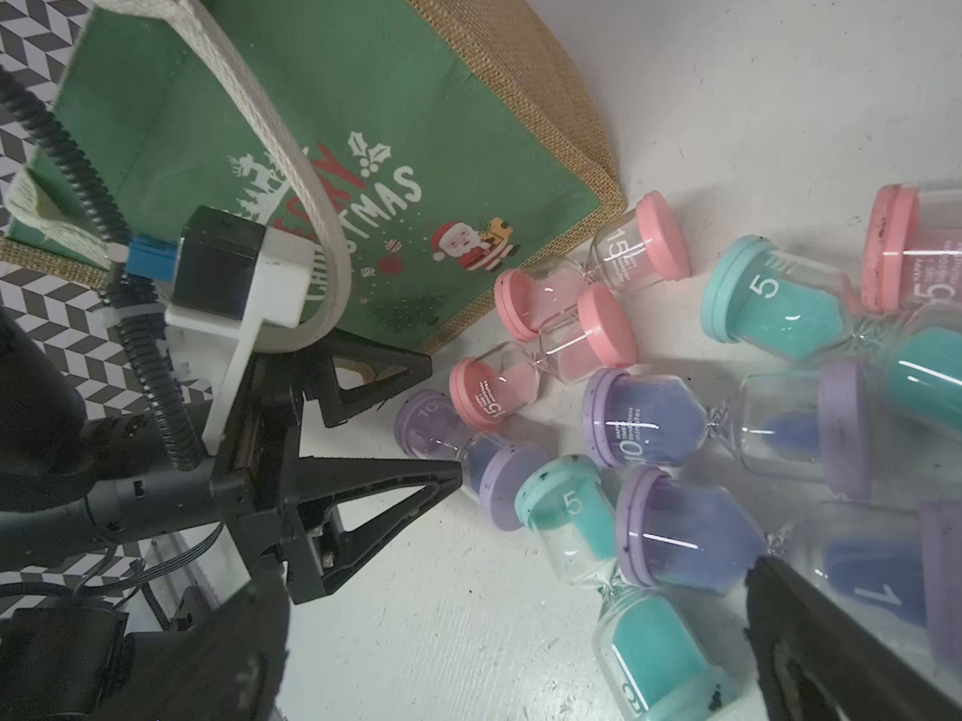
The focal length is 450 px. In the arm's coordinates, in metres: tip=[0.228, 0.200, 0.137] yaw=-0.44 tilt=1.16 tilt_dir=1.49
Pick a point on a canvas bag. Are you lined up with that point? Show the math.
Canvas bag: at (422, 82)
Where the gripper would land, going straight down: (666, 615)
Gap right in the image ≈ -0.033 m
Gap up in the image ≈ 0.200 m
Image right, in the arm's axes = (cos(yaw), sin(yaw)) = (cos(-0.44), sin(-0.44)) = (0.905, -0.426)
Image up, in the arm's axes = (-sin(yaw), cos(yaw)) = (0.426, 0.905)
Move = gap right × image right + gap up × image up = -0.033 × (0.905, -0.426) + 0.200 × (0.426, 0.905) = (0.055, 0.195) m
New position = tip + move = (0.228, 0.200) + (0.055, 0.195) = (0.283, 0.395) m
Distance to move = √(0.055² + 0.195²) = 0.203 m
Lined up (within 0.02 m)? 0.203 ≥ 0.02, so no
